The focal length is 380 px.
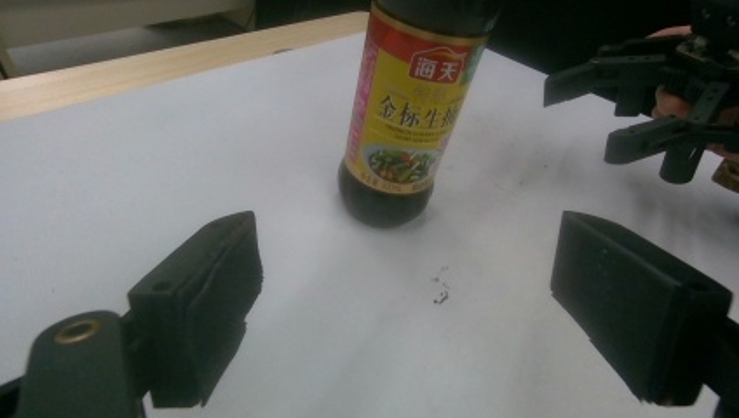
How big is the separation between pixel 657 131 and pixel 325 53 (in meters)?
0.34

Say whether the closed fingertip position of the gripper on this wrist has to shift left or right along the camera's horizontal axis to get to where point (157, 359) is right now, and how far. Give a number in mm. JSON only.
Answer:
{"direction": "left", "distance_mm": 46}

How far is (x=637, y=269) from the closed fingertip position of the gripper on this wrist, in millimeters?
59

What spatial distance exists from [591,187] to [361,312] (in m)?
0.26

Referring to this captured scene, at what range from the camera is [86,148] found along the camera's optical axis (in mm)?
261

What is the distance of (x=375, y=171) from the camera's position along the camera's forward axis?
0.22 m

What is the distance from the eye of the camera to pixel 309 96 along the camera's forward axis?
0.37 m

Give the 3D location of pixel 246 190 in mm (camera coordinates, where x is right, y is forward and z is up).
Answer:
(-85, 261, 13)

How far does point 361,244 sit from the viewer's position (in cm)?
24.6

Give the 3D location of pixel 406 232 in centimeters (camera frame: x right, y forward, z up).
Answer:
(2.6, 26.2, -1.6)

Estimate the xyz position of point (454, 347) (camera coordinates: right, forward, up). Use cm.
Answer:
(4.6, 20.7, -7.6)

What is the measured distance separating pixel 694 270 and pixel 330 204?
218 millimetres

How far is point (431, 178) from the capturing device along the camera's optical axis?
24.0cm

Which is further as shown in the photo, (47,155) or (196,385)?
(47,155)

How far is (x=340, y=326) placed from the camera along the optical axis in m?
0.20

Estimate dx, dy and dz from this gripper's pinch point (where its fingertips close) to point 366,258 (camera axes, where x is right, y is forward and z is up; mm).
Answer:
(-11, 125, -24)

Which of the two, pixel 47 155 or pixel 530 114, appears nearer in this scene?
pixel 47 155

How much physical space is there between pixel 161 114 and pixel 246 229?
270mm

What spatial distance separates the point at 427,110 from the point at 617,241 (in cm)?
13.2

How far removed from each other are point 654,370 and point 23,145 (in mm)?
346

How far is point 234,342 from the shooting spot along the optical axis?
0.263 feet

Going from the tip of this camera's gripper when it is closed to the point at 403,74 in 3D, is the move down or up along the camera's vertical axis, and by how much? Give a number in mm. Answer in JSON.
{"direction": "up", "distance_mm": 73}

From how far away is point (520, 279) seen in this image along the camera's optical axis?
25.1 cm

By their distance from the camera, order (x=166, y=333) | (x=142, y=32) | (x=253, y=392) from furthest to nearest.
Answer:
(x=142, y=32) → (x=253, y=392) → (x=166, y=333)

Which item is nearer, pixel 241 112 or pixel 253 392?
pixel 253 392

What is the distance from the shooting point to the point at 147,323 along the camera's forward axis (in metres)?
0.06

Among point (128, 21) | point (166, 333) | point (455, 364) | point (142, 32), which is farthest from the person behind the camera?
point (142, 32)
